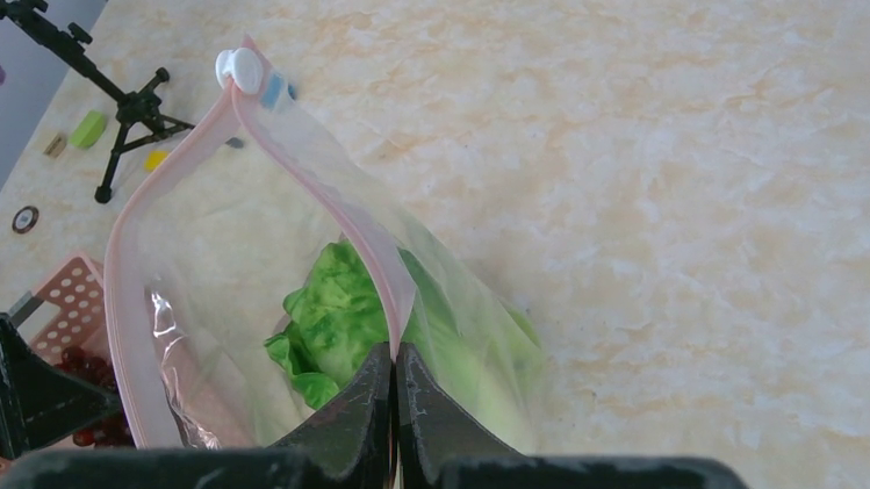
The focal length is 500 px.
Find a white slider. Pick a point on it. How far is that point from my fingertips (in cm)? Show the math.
Where the fingertips would meet: at (395, 351), depth: about 14.9 cm
White slider: at (239, 64), depth: about 17.4 cm
Ahead = object depth - fingertip depth = 17.4 - 14.9 = 2.5 cm
Right of the fingertips: about -5.5 cm
Down from the fingertips: about -9.6 cm
Total distance = sqrt(ahead^2 + right^2 + down^2) = sqrt(2.5^2 + (-5.5)^2 + (-9.6)^2) = 11.3 cm
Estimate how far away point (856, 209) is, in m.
0.379
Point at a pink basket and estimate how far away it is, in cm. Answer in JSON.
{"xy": [71, 290], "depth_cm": 49.4}
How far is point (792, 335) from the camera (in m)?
0.361
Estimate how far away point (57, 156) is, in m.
0.673
